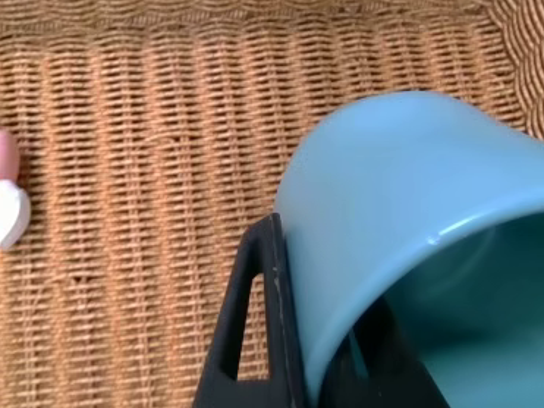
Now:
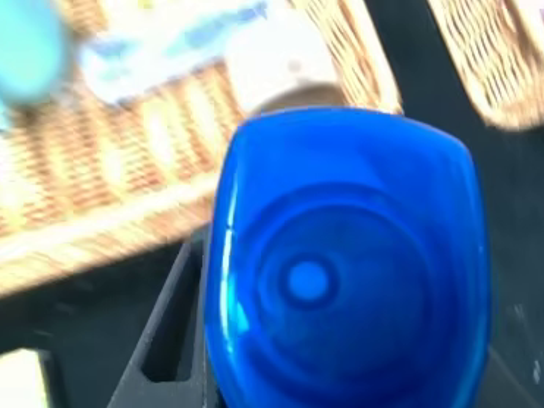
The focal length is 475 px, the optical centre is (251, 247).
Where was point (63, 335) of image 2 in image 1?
out of view
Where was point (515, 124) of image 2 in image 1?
out of view
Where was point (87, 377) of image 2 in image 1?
out of view
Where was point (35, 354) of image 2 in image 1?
out of view
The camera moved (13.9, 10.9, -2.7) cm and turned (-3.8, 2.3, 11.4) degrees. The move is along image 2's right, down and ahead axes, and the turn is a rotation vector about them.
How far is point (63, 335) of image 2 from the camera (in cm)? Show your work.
Same point in image 1: out of view, so can't triangulate
Estimated depth: about 25.9 cm
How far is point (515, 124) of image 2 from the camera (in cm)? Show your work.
Same point in image 1: out of view, so can't triangulate
Estimated depth: about 29.8 cm
